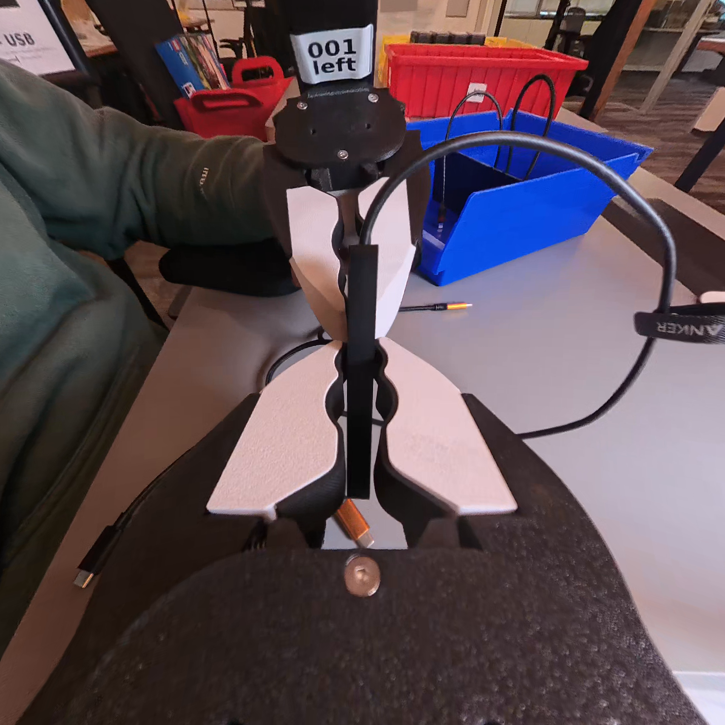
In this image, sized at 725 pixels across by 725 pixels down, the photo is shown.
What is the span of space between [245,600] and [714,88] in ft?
27.874

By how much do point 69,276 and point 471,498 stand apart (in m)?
0.320

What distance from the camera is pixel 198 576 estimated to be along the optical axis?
4.9 cm

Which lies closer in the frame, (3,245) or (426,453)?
(426,453)

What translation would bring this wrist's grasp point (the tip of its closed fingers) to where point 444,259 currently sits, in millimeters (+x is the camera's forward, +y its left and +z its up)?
(157, -82, 94)

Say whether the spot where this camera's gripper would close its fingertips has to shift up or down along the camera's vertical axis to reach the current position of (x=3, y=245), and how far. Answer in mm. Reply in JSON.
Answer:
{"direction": "up", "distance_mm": 67}

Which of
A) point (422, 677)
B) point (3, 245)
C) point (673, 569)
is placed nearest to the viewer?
point (422, 677)

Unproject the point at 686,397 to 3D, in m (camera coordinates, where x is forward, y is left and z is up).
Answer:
(0.251, -0.267, -0.029)

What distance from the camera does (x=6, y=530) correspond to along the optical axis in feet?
0.590

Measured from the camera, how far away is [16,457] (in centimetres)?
18.4

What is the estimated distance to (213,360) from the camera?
26.6 centimetres

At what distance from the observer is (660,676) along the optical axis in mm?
43

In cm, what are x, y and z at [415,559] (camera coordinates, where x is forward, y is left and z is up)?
(5.2, -0.9, -3.3)

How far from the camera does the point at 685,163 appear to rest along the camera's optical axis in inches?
114.39

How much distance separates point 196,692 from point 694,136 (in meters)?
5.794

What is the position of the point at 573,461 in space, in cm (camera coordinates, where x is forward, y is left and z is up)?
(21.3, -14.8, -7.0)

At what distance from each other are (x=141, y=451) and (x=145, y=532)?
19.1 centimetres

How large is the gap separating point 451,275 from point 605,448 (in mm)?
208

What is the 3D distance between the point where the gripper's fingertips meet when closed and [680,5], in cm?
699.2

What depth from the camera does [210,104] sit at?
0.805m

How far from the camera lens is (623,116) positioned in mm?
4097

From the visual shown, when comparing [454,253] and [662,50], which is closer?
[454,253]

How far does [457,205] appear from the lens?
0.444 metres

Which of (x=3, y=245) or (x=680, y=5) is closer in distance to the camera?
(x=3, y=245)

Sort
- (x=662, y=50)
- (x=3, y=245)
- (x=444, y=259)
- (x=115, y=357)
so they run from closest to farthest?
(x=3, y=245) < (x=115, y=357) < (x=444, y=259) < (x=662, y=50)

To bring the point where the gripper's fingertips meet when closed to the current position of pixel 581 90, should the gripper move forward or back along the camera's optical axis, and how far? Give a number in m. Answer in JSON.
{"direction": "forward", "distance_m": 2.579}

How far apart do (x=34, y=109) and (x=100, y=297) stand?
0.476 ft
